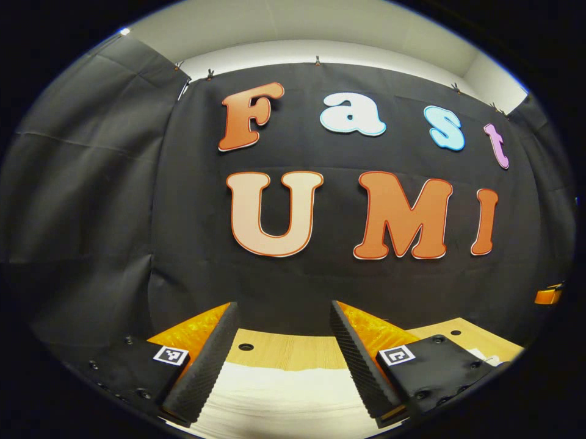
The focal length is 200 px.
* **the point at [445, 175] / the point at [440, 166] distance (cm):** 5
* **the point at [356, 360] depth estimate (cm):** 8
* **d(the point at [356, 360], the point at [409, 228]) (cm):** 62
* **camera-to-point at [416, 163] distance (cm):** 58
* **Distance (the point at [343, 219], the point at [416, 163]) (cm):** 37
